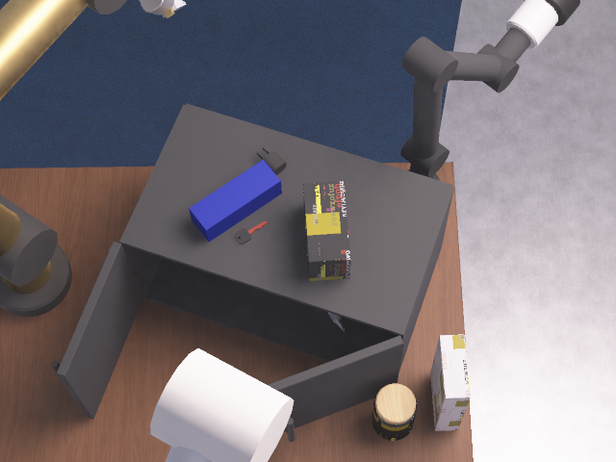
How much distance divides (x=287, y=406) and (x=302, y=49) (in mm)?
1210

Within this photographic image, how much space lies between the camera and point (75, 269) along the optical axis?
2.007m

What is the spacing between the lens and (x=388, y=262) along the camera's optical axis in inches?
68.99

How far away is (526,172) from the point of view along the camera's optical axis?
3110 millimetres

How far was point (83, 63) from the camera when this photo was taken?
217.6 centimetres

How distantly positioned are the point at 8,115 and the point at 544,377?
1425mm

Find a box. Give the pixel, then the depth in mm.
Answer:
(449, 382), 1722 mm

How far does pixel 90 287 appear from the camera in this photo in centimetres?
199.2

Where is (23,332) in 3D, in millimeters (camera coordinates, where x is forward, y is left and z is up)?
(1960, 478, -171)

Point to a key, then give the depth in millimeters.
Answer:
(246, 234), 1772 millimeters

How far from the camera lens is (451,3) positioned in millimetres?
2015

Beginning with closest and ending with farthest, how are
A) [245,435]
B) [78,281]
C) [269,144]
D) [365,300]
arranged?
[245,435]
[365,300]
[269,144]
[78,281]

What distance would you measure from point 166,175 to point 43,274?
0.960 feet

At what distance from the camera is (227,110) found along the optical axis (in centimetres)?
233.4

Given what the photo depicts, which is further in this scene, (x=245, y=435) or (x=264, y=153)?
(x=264, y=153)

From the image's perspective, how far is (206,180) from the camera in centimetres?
181.6

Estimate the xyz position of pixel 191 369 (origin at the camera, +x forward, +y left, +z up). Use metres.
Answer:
(1.021, 0.102, -0.121)

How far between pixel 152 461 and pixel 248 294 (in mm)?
320

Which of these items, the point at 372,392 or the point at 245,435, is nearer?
the point at 245,435
